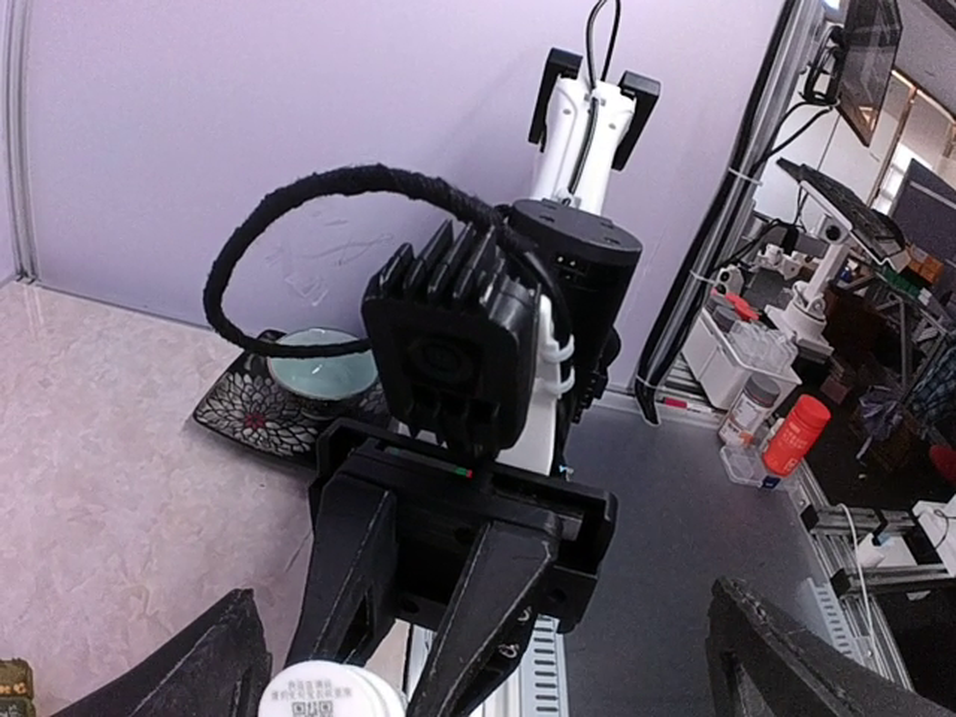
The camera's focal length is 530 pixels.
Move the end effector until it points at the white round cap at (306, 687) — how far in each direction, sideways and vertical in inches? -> left by 1.3 in; down by 0.2 in
